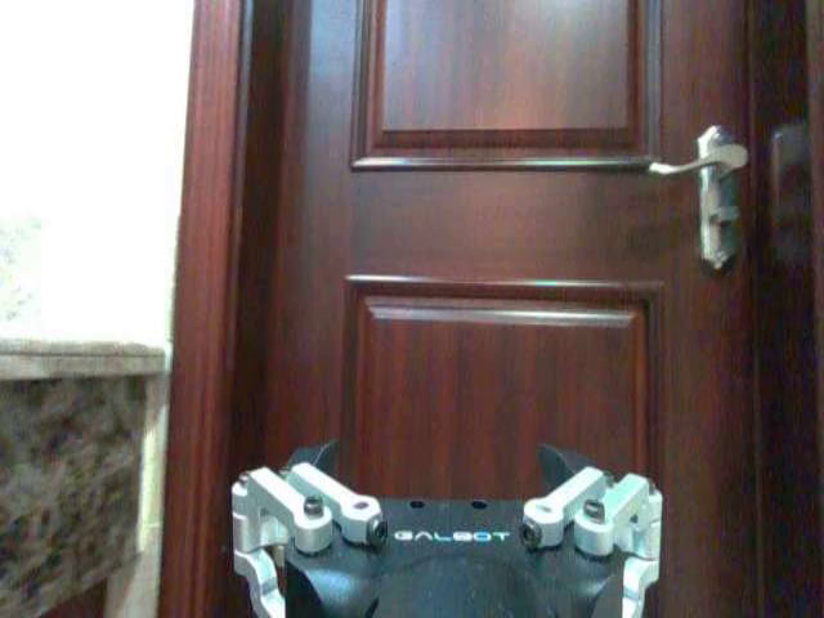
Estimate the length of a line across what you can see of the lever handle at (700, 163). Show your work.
Actual span ≈ 11.6 cm
Edges: (651, 172), (747, 156)
Apparent span = sqrt((747 - 651)^2 + (172 - 156)^2) = 97 px
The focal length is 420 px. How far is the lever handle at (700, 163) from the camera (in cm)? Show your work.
Depth = focal length * actual span / apparent span = 420 * 11.6 / 97 = 50.2 cm
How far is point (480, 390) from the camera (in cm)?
59.0
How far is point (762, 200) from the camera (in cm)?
54.3
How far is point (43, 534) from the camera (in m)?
0.393
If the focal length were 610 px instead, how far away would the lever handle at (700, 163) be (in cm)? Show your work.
Depth = focal length * actual span / apparent span = 610 * 11.6 / 97 = 72.9 cm
